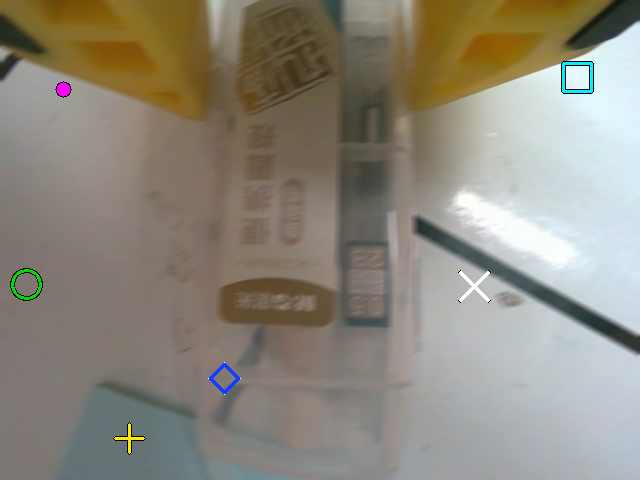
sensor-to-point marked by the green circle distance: 3.7 inches
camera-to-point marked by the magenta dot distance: 4.2 inches
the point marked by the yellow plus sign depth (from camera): 3.4 inches
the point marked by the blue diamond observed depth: 3.3 inches
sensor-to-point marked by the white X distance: 3.6 inches
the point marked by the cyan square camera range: 4.0 inches
